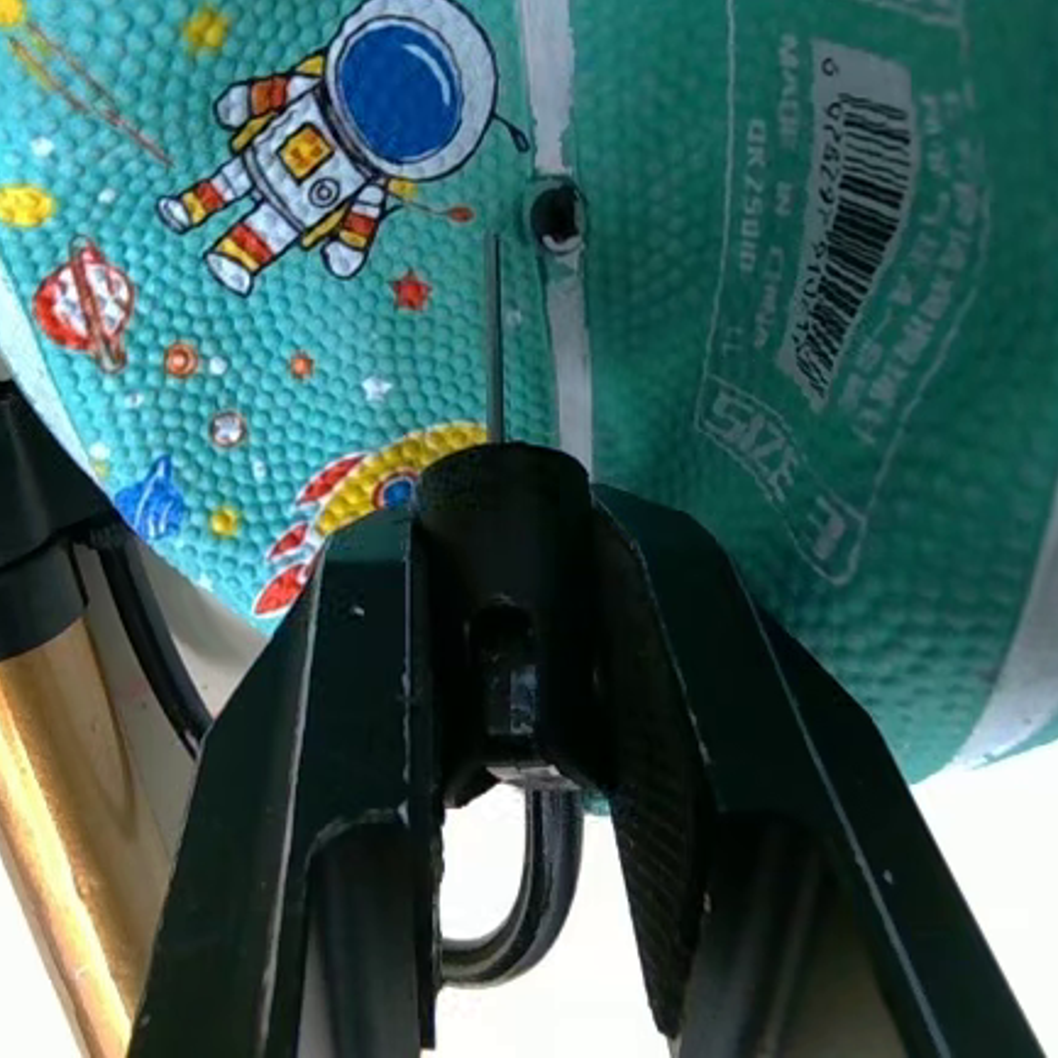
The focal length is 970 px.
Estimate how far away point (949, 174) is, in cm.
7.0
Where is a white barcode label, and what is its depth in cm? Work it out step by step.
Location: (861, 94)
Edges: (835, 369), (870, 53)
Size in the image = √((870 − 835)² + (369 − 53)²) = 318 px
Actual size ≈ 2.6 cm
Distance from the camera = focal length × actual size ÷ size in the image = 970 × 2.6 ÷ 318 = 7.9 cm
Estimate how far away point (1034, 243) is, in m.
0.064
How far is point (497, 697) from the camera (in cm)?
7.8
